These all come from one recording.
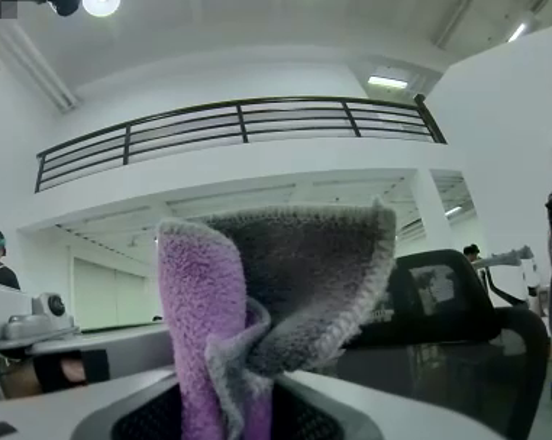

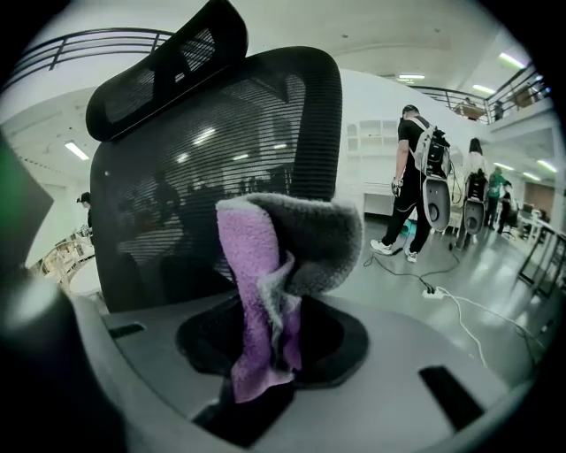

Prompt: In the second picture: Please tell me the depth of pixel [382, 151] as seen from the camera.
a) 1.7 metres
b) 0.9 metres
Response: a

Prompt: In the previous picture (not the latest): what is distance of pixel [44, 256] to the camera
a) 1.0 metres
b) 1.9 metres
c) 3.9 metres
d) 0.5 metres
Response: b

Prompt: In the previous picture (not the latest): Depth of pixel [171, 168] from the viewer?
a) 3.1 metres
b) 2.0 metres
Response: b

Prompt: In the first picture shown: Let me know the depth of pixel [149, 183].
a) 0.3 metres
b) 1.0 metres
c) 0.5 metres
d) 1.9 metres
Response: d

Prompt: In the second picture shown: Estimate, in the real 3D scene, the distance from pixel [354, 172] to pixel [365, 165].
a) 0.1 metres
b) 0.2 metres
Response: b

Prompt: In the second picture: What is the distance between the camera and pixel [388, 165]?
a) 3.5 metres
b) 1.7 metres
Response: b

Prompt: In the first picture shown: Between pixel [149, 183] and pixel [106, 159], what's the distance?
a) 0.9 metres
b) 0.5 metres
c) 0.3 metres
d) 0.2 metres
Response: a

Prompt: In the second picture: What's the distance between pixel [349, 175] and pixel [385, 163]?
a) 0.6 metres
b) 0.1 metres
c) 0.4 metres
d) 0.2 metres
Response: a

